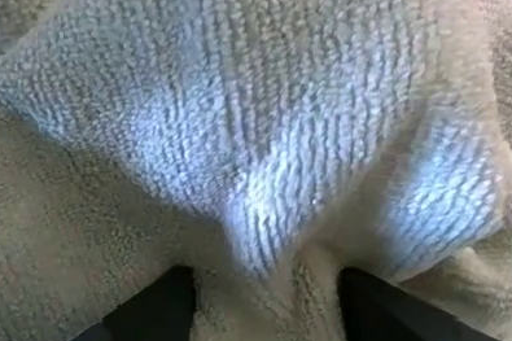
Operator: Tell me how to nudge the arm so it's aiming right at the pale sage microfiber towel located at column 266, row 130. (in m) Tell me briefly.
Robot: Just 0.003 m to the left and 0.043 m up.
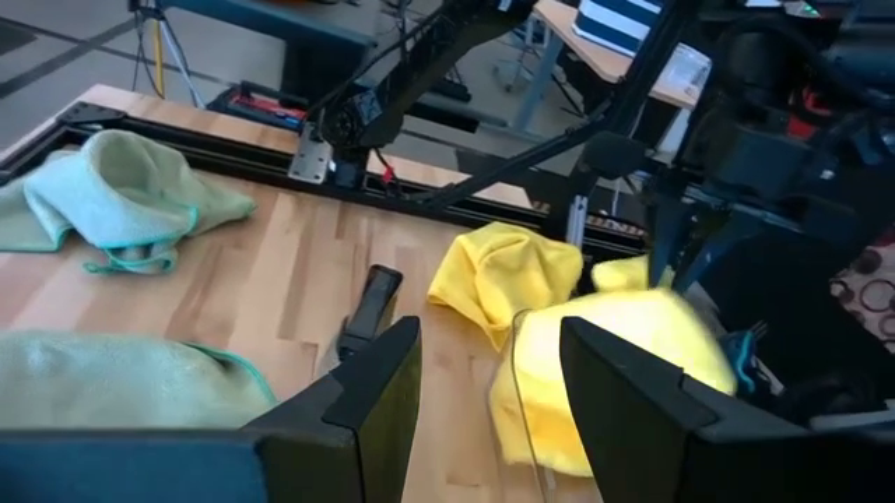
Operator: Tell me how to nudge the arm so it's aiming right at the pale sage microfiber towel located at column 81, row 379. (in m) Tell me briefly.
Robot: Just 0.298 m to the left and 0.153 m down.
